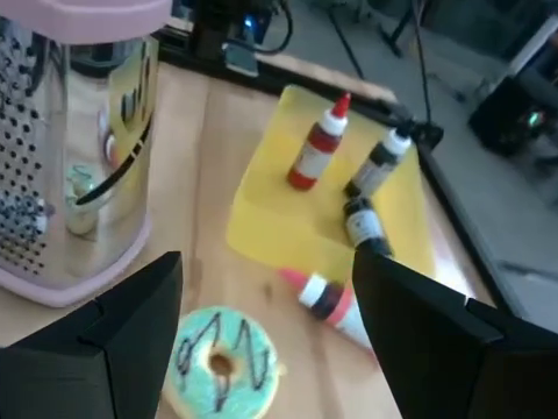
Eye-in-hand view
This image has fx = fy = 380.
Input: When the red-pink bottle at (327,132) is spotted before the donut during a straight side-to-side glance across the photo, toward which side, left or right, is the glance moving? Format: JSON
Output: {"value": "left"}
Input: Seen by the camera, which item is not farther right, the donut or the red-pink bottle at (327,132)? Format: JSON
Output: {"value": "the donut"}
